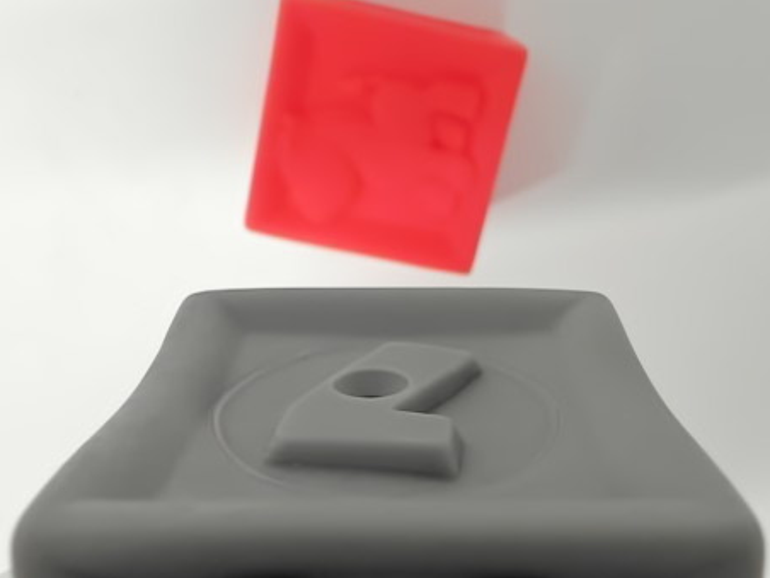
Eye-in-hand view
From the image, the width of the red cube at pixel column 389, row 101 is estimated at 2.1 inches.
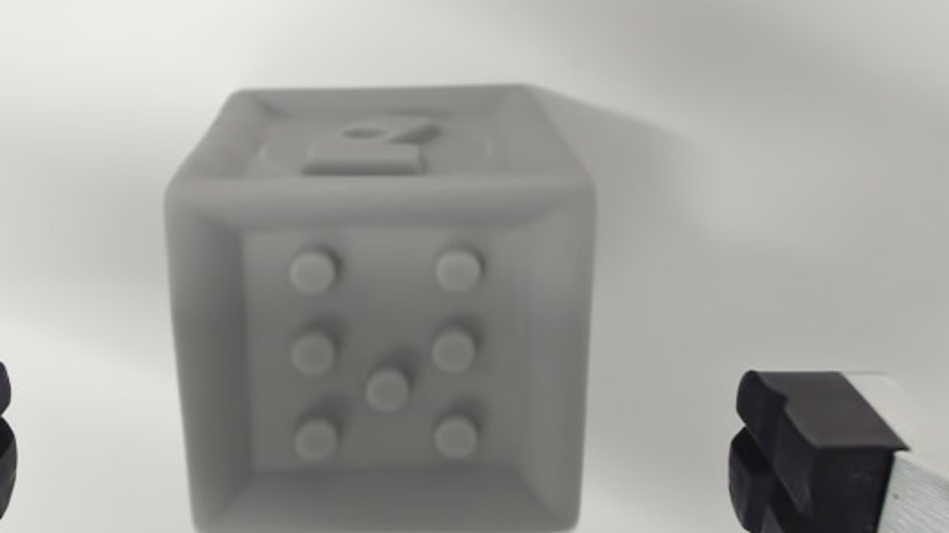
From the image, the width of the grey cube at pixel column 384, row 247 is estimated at 2.2 inches.
